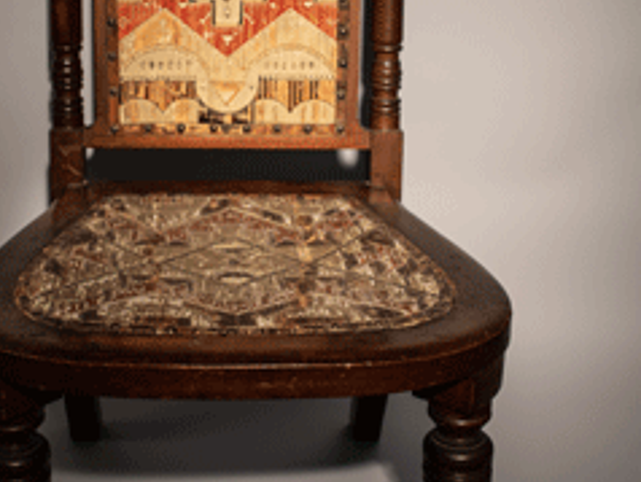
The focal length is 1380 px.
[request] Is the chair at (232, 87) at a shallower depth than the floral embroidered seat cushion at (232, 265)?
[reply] no
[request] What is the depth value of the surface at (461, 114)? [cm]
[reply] around 165.1 centimetres
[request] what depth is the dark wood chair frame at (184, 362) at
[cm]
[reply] around 103.5 centimetres
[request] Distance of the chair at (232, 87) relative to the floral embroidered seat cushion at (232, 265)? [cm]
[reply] around 28.7 centimetres
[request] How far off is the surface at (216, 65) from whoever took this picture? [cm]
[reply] around 140.2 centimetres
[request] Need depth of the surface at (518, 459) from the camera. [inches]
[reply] around 58.2 inches
